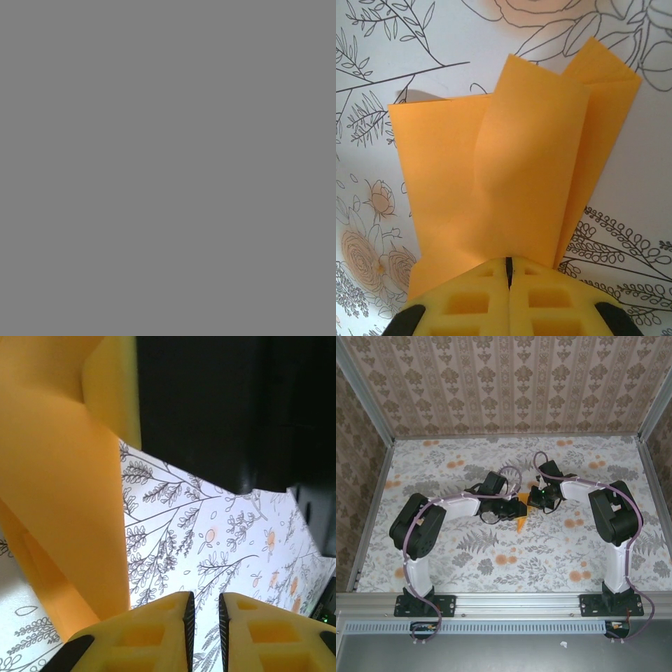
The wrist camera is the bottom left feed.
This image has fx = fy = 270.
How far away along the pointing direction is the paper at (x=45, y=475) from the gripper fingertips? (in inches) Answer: The paper at (x=45, y=475): 0.8 in.
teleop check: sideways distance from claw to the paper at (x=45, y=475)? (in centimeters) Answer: I'd say 5.8 cm left.
